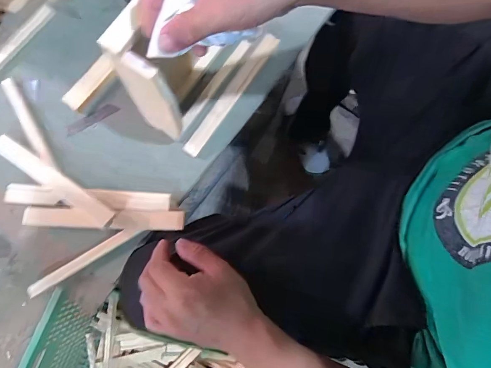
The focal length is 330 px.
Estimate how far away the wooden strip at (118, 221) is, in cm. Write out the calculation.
Edge pixels: (23, 216), (184, 220)
Physical size ≈ 22.2 cm
Size in the image = √((184 − 23)² + (220 − 216)²) = 161 px
Depth = focal length × physical size / size in the image = 330 × 22.2 / 161 = 45.5 cm
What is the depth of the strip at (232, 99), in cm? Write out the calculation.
Edge pixels: (274, 36), (188, 154)
Physical size ≈ 22.0 cm
Size in the image = √((274 − 188)² + (154 − 36)²) = 146 px
Depth = focal length × physical size / size in the image = 330 × 22.0 / 146 = 49.7 cm
